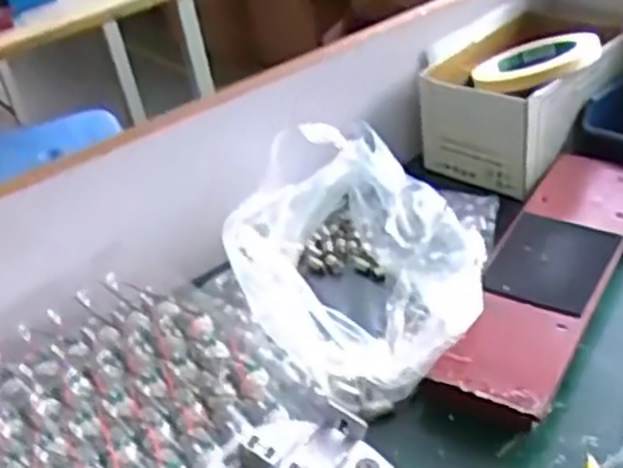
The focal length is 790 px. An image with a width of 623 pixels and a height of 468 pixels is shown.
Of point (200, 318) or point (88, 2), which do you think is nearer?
point (200, 318)

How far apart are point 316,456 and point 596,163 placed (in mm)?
396

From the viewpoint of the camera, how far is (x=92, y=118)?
62.53 inches

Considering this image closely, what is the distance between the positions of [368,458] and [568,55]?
16.51 inches

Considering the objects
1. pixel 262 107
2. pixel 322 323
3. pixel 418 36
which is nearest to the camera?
pixel 322 323

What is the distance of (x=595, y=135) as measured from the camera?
2.240ft

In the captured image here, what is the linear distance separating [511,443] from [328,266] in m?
0.220

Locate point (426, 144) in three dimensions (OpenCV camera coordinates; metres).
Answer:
(0.104, -0.081, 0.709)

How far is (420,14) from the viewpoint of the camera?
2.352 feet

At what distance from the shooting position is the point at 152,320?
0.545 metres

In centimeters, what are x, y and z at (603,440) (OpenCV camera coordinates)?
(17.4, 12.3, 45.6)

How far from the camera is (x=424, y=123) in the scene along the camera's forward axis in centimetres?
70.0

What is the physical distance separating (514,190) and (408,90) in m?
0.128

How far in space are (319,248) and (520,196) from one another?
18.7cm

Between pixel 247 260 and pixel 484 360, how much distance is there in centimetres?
16.5

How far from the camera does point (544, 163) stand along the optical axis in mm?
673

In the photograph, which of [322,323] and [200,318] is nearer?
[322,323]

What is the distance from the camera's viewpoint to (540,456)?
453mm

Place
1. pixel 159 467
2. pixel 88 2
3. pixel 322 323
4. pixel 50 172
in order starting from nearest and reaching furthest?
pixel 159 467, pixel 322 323, pixel 50 172, pixel 88 2

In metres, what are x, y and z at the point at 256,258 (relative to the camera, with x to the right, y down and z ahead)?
(-0.035, 0.016, 0.510)

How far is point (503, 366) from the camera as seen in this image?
0.486m

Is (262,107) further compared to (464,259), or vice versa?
(262,107)

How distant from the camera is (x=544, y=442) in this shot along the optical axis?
46.2 cm
